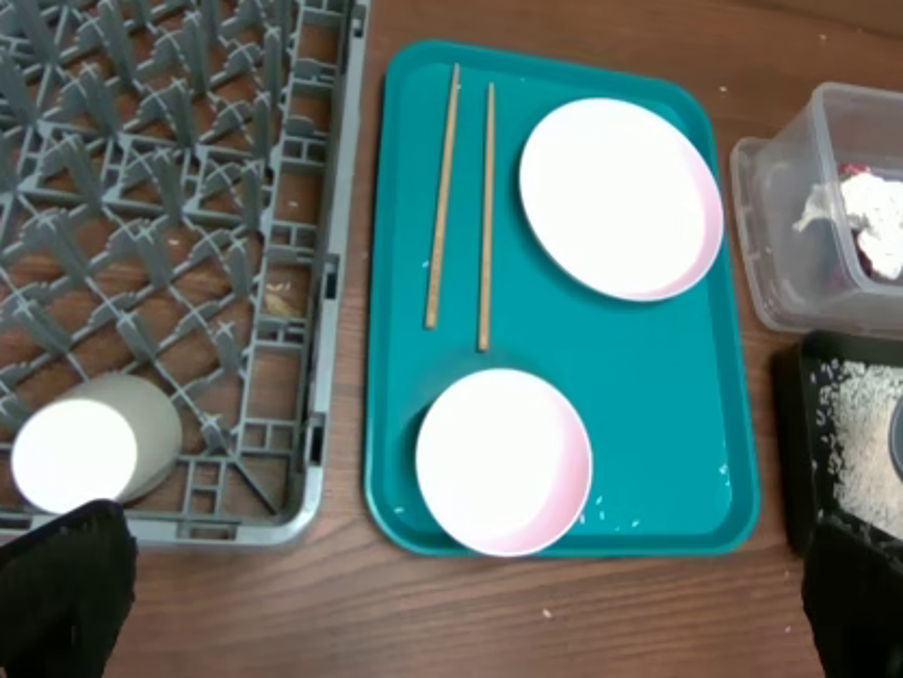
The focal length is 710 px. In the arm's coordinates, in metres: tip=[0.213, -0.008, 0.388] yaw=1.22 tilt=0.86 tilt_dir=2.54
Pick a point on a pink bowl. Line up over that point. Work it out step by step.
Pink bowl: at (501, 440)
Spot straight below the gripper: (298, 552)
Error right in the image ~ 0.127 m
Error up in the image ~ 0.074 m
Image right, in the arm's axes = (cos(yaw), sin(yaw)) = (cos(1.22), sin(1.22)) = (0.344, 0.939)
Image up, in the arm's axes = (-sin(yaw), cos(yaw)) = (-0.939, 0.344)
Move = error right * image right + error up * image up = 0.127 * (0.344, 0.939) + 0.074 * (-0.939, 0.344) = (-0.026, 0.145) m
Target = tip + move = (0.213, -0.008) + (-0.026, 0.145) = (0.187, 0.137) m
Length of the move = sqrt((-0.026)**2 + 0.145**2) = 0.147 m
Lined up before the move (within 0.02 m)? 0.147 >= 0.02, so no
